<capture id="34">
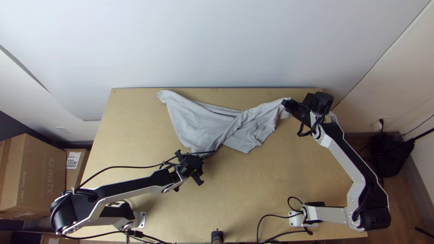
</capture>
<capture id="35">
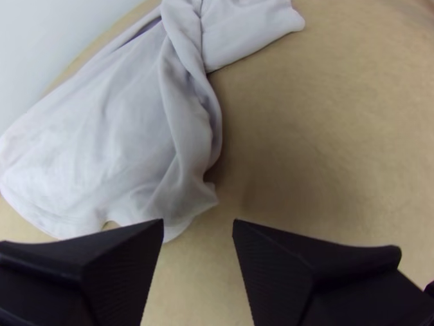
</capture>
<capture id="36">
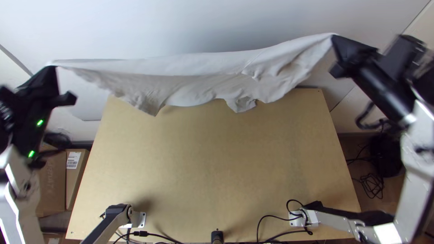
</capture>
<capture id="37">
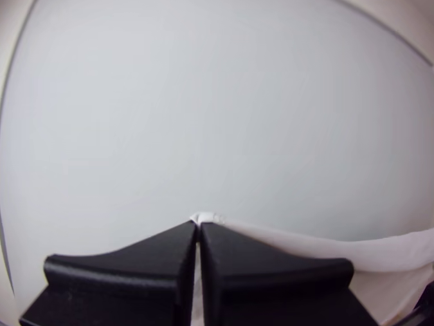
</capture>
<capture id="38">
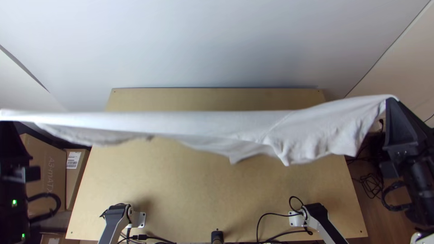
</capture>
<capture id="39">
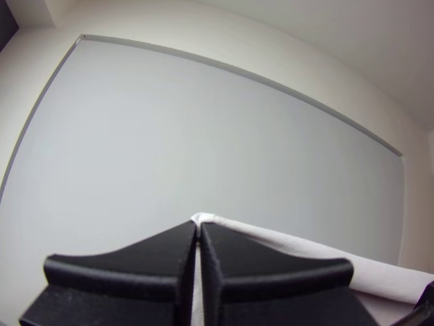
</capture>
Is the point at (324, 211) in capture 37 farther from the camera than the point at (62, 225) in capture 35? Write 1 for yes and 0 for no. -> 1
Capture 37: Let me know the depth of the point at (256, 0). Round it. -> about 22 inches
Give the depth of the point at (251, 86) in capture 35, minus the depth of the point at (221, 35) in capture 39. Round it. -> -30 inches
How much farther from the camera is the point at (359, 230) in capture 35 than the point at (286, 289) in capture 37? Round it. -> 3 inches
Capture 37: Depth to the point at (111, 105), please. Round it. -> about 21 inches
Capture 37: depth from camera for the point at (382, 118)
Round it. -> about 24 inches
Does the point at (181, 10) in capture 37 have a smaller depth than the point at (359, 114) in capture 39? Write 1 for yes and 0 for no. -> 1
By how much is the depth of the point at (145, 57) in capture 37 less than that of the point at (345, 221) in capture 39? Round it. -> 10 inches
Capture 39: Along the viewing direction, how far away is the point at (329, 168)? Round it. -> about 33 inches
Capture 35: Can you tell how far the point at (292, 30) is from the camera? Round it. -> about 8 inches
